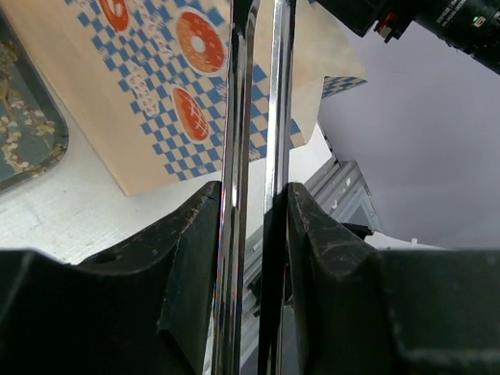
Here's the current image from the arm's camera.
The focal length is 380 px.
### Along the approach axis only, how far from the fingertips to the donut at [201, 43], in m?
Estimated 0.144 m.

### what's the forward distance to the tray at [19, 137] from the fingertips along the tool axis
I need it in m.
Looks like 0.171 m.

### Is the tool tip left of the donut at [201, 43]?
No.

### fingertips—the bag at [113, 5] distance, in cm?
Estimated at 23.8 cm.

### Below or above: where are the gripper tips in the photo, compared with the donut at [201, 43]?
The gripper tips appear below the donut at [201, 43] in the photo.

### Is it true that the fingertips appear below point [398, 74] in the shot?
Yes.

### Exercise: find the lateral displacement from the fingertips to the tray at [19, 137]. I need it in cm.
That's 25.4 cm to the left.

